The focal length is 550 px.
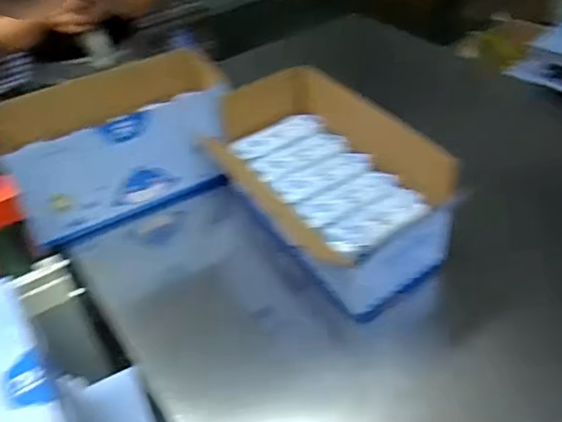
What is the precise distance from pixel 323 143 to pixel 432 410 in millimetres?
554

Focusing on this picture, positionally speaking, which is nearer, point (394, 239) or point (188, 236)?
point (394, 239)

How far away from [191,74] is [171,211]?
1.108 feet

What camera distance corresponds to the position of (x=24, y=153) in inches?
38.65

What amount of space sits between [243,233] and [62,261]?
14.89 inches

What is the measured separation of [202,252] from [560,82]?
3.955 feet

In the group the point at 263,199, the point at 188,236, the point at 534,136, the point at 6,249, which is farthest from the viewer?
the point at 534,136

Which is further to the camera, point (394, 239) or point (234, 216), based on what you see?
point (234, 216)

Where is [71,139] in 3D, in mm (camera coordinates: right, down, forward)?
(-369, -126, 995)

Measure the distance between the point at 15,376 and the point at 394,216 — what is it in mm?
574

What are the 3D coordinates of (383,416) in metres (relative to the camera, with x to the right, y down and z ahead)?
(0.152, 0.304, 0.811)

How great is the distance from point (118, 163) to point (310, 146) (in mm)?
366

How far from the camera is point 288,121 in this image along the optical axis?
3.841 ft

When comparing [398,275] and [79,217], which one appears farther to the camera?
[79,217]

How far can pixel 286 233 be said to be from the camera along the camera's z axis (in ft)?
3.15

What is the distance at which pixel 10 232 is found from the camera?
1380 mm

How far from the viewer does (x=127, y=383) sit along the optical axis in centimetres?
100.5

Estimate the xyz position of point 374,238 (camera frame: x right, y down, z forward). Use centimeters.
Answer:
(14.4, 4.2, 85.3)

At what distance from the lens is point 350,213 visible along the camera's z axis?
903 mm

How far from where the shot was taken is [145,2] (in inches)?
74.95

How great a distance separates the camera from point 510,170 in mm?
1942

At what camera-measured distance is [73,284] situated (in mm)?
1122

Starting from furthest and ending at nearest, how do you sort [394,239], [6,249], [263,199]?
1. [6,249]
2. [263,199]
3. [394,239]
